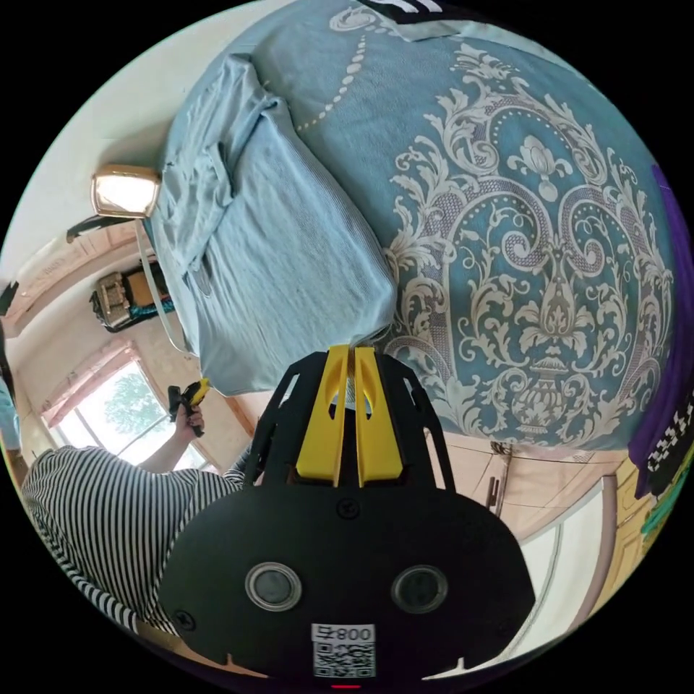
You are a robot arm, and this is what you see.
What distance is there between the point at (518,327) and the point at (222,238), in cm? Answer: 76.3 cm
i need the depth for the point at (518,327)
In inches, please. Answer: 9.1 in
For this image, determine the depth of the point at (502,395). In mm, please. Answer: 283 mm
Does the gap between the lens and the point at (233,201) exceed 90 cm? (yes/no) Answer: no
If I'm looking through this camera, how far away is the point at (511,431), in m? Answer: 0.290 m
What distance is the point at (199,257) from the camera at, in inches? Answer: 23.8 in
